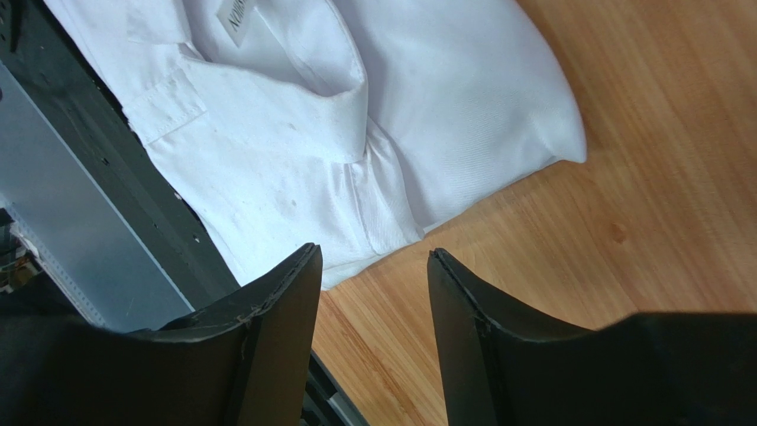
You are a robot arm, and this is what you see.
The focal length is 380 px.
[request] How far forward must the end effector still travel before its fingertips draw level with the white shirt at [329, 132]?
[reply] around 55 millimetres
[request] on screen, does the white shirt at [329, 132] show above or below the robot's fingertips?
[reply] above
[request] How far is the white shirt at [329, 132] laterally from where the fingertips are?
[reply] left: 19 millimetres
